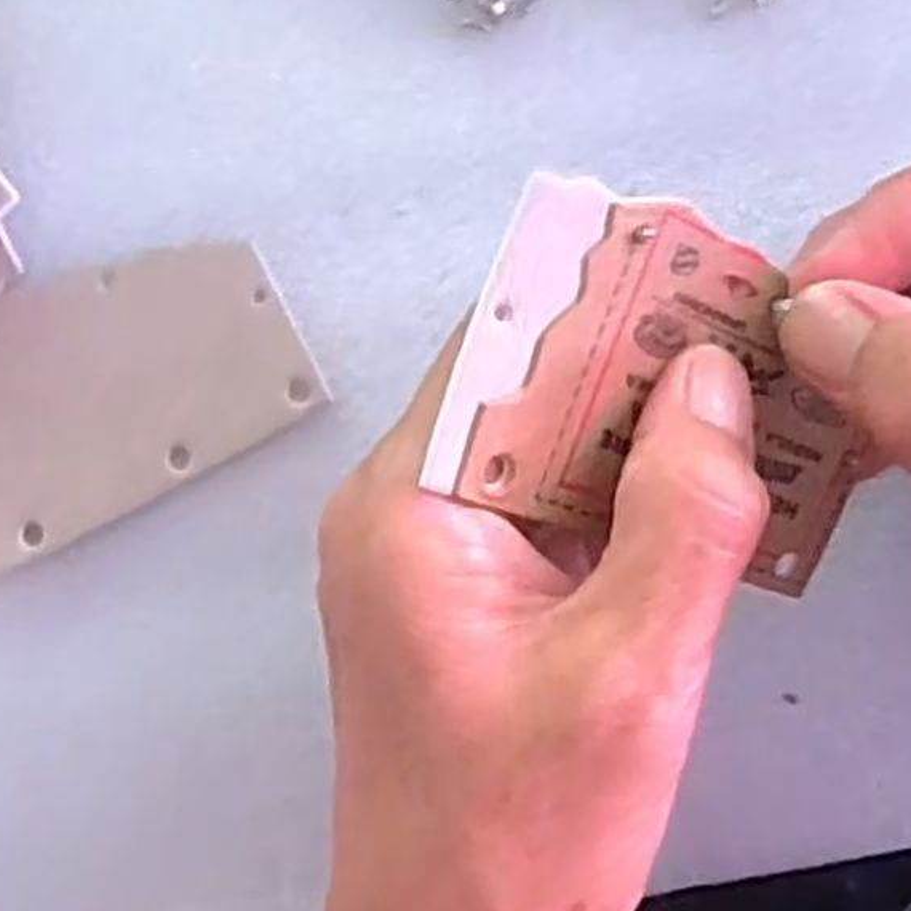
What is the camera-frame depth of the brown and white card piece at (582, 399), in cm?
21.4
